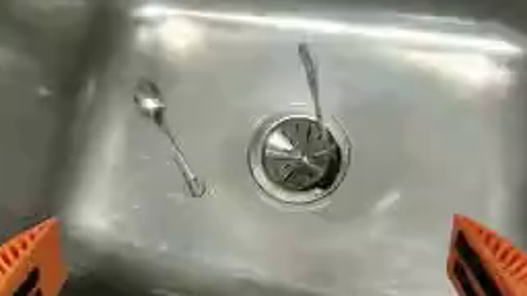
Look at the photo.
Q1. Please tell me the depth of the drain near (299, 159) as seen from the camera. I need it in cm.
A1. Roughly 55.9 centimeters.

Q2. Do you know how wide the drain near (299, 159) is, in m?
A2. Roughly 0.107 meters.

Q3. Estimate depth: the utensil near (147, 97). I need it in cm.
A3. Roughly 58.5 centimeters.

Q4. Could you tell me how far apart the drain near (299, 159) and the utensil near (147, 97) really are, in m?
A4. Roughly 0.193 meters.

